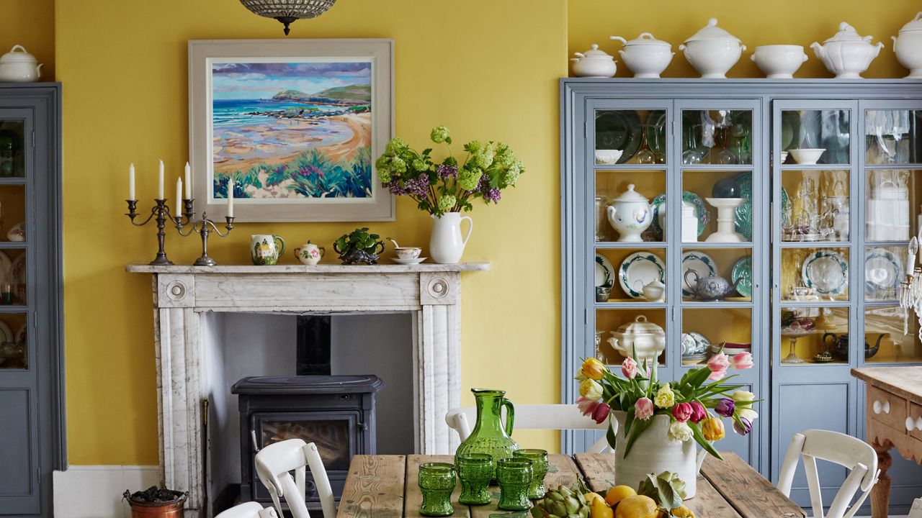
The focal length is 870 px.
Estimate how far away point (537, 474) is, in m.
2.111
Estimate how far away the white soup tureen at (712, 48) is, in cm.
392.0
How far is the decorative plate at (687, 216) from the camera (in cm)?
399.2
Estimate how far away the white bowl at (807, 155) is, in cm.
398.2
